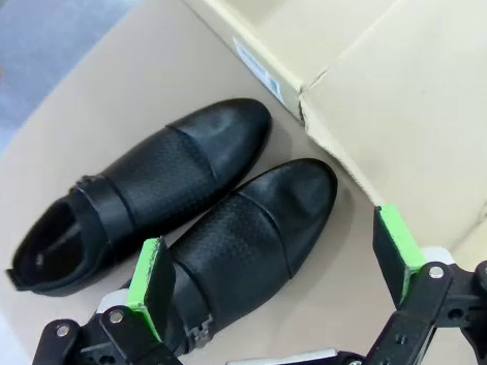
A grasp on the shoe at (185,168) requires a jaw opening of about 7 cm.
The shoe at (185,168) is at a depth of 31 cm.
